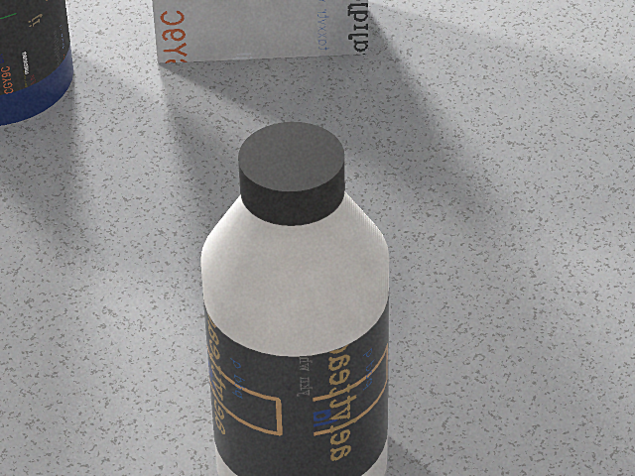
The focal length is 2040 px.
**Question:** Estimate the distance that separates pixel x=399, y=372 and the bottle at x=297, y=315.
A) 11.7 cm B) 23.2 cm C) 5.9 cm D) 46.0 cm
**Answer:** A

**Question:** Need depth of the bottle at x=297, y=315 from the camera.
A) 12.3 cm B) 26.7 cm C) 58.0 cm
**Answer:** C

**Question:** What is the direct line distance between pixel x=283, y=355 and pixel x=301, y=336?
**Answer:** 1.0 cm

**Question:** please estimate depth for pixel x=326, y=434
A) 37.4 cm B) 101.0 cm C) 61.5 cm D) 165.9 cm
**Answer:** C

